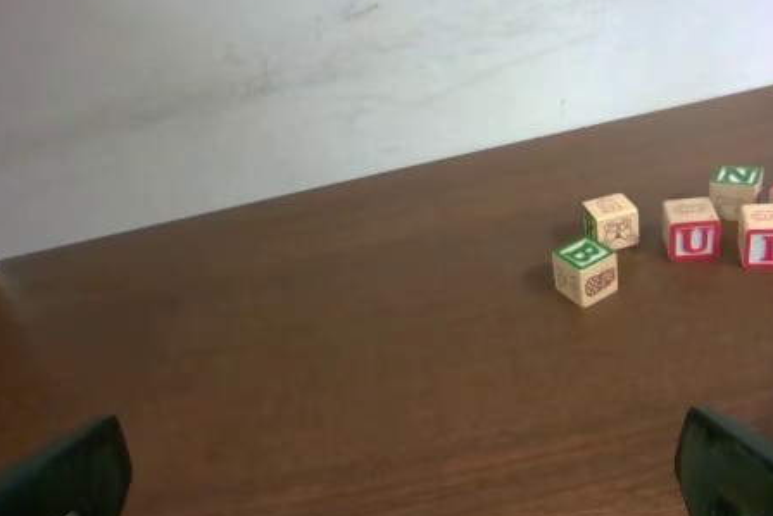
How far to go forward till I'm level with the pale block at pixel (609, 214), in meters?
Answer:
About 0.294 m.
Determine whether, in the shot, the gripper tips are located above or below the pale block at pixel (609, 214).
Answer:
Below.
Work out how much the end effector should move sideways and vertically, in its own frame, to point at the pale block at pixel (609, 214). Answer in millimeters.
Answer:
144 mm right, 84 mm down.
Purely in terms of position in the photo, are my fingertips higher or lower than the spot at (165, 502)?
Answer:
Higher.
